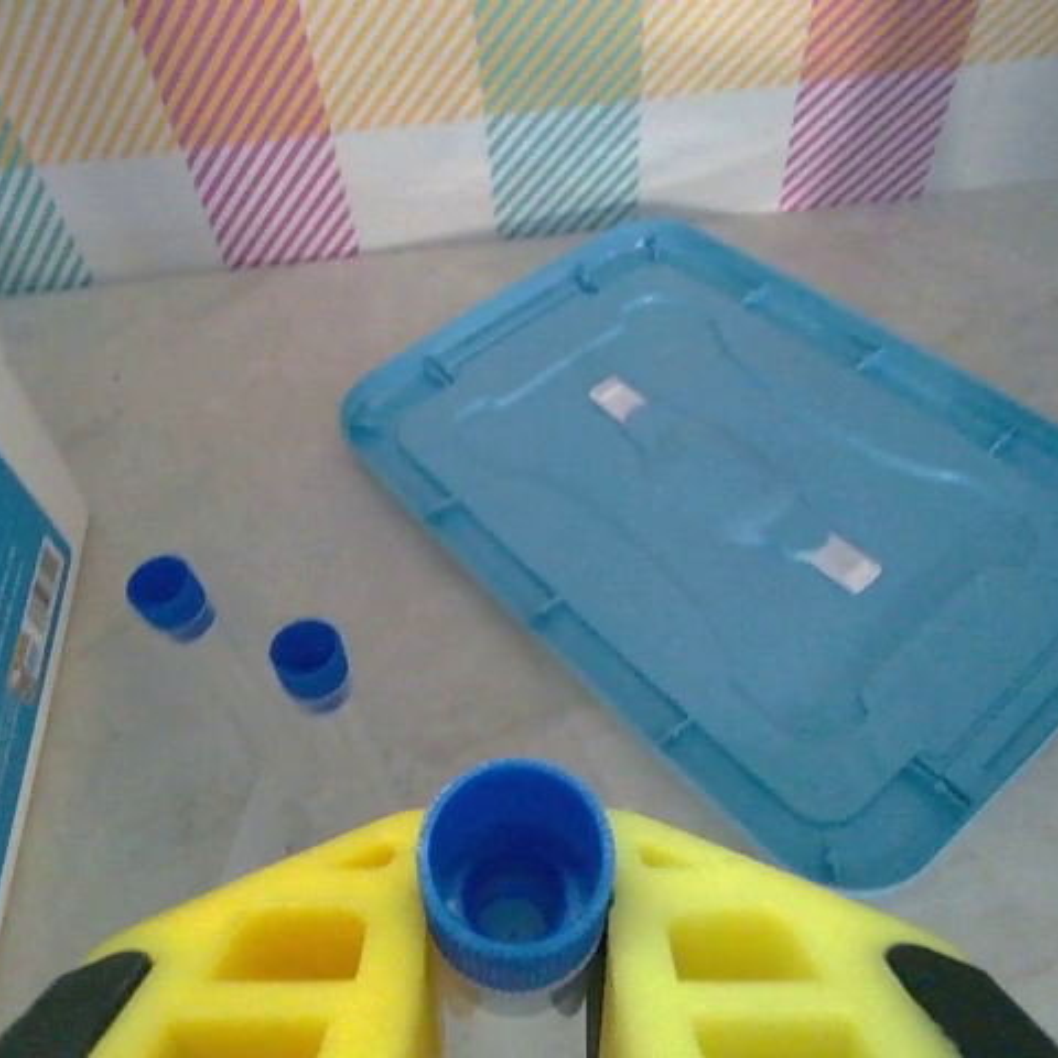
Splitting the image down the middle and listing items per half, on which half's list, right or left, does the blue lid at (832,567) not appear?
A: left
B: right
A: left
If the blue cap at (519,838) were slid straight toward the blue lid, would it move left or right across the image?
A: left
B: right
B: right
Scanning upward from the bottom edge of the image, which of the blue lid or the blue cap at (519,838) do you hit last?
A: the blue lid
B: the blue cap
A: the blue lid
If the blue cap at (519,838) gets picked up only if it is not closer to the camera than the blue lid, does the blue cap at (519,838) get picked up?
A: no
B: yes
A: no
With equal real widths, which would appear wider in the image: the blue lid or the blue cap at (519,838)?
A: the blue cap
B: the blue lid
A: the blue cap
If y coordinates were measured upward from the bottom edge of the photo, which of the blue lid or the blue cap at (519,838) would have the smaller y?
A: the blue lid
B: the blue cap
B: the blue cap
